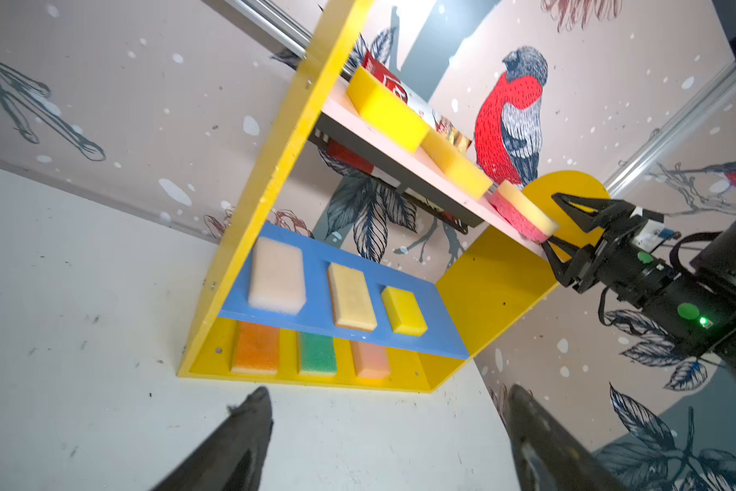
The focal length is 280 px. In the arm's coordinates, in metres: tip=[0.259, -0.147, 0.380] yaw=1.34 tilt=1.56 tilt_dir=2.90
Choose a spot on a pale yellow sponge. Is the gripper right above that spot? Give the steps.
Pale yellow sponge: pixel (354, 314)
Where the gripper would land: below the picture
Gap right in the picture ≈ 0.084 m
Gap up in the picture ≈ 0.279 m
Picture right, in the arm's axes = (cos(yaw), sin(yaw)) = (cos(1.34), sin(1.34)) = (0.229, 0.973)
Picture up, in the arm's axes = (-sin(yaw), cos(yaw)) = (-0.973, 0.229)
Move = gap right · picture right + gap up · picture up = 0.084 · (0.229, 0.973) + 0.279 · (-0.973, 0.229) = (-0.252, 0.146) m
New position = tip + move = (0.259, -0.147) + (-0.252, 0.146) = (0.007, -0.001) m
Length of the move = √((-0.252)² + 0.146²) = 0.291 m
Lined up (within 0.02 m)? 0.291 ≥ 0.02, so no
